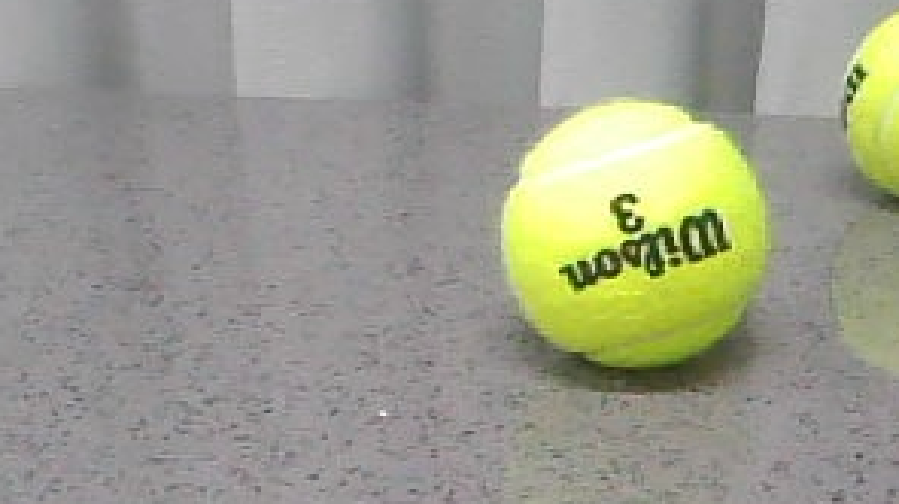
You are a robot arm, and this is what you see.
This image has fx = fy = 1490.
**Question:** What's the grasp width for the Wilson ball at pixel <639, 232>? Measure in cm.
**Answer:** 7 centimeters

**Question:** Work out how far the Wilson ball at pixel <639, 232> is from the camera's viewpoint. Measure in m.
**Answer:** 0.37 meters

